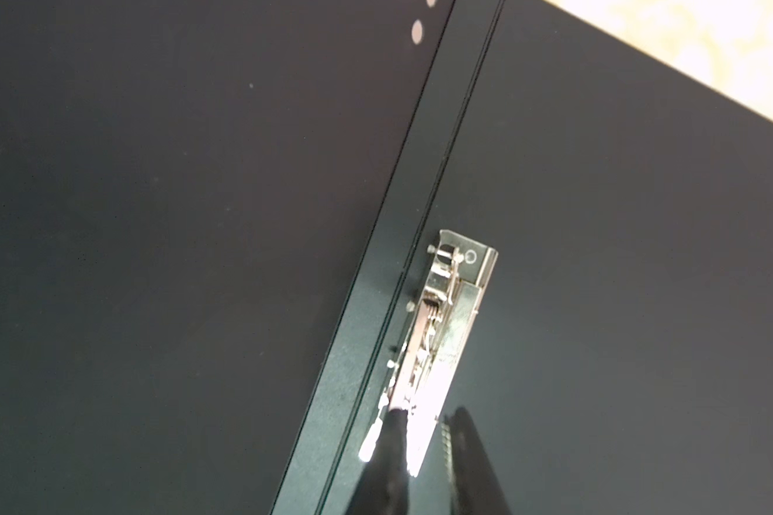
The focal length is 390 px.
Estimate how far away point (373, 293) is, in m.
0.16
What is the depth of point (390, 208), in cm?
16.3
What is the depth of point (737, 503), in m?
0.20
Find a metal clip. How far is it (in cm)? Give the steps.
Location: (463, 260)
Endpoints: (402, 344), (458, 364)
Size in pixels = √((458 - 402)² + (364 - 344)²) = 59 px
Actual size ≈ 2.6 cm
Depth = focal length · actual size / size in pixels = 390 · 2.6 / 59 = 17.2 cm
